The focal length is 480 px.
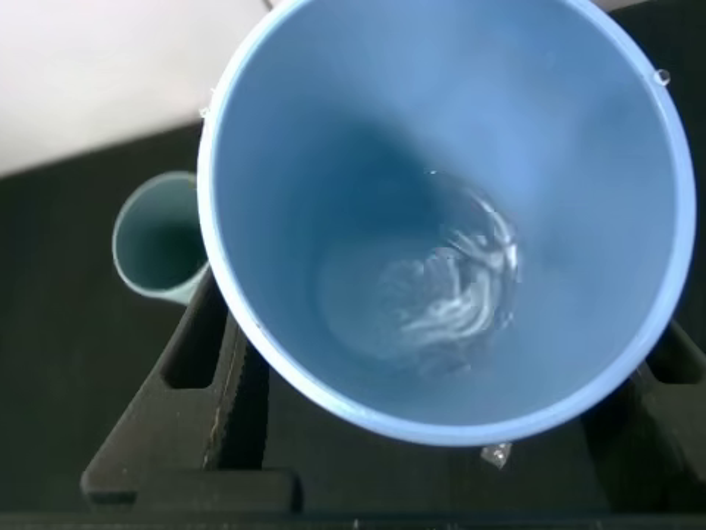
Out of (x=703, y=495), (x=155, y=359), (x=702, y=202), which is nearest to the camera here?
(x=703, y=495)

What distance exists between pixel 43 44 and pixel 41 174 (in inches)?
5.93

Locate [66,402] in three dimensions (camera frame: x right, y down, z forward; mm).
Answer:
(-223, 108, 376)

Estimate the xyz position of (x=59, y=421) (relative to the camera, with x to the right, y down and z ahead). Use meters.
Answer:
(-0.227, 0.122, 0.373)

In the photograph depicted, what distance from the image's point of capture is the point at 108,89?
1.295ft

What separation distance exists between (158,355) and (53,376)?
0.10 metres

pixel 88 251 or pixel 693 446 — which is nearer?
pixel 693 446

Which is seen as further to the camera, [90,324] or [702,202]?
[90,324]

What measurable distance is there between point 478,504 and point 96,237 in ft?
1.20

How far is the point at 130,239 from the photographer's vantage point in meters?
0.28

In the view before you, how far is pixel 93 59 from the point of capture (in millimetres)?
368

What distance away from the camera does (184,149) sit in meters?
0.42

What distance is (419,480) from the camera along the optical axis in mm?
286

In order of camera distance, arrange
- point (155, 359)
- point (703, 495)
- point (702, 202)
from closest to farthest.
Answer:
point (703, 495) → point (702, 202) → point (155, 359)

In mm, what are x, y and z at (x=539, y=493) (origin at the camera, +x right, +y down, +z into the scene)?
(105, 129, 264)

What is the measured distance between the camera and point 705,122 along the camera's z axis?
297 millimetres

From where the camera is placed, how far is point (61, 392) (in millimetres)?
381

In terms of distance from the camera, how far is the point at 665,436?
71mm

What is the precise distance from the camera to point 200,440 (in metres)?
0.07

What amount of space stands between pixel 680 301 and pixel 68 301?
1.487 feet

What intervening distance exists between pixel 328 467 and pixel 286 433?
0.120ft

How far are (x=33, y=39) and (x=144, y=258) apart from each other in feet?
0.66

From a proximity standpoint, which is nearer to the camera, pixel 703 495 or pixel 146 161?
pixel 703 495
